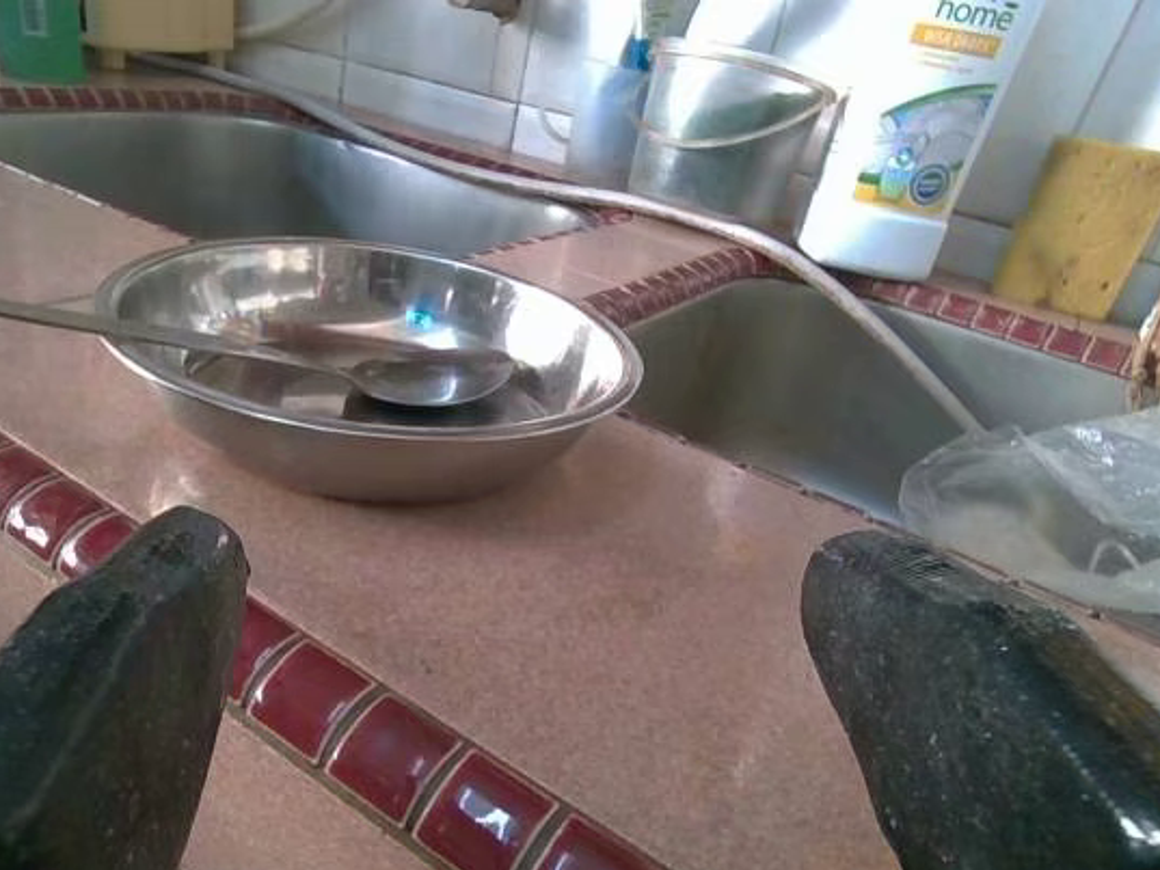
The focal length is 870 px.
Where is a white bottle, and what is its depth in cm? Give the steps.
Pixel: (942, 55)
Endpoints: (852, 98), (976, 150)
Span in pixels = √((976 − 852)² + (150 − 98)²) = 134 px
Actual span ≈ 7.2 cm
Depth = focal length × actual span / span in pixels = 870 × 7.2 / 134 = 46.7 cm
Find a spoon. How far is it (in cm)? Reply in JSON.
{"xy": [415, 376], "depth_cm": 26.2}
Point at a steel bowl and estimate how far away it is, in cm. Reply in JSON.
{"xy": [294, 426], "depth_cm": 17.4}
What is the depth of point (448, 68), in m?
0.719
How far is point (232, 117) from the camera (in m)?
0.721
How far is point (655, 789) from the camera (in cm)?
14.3
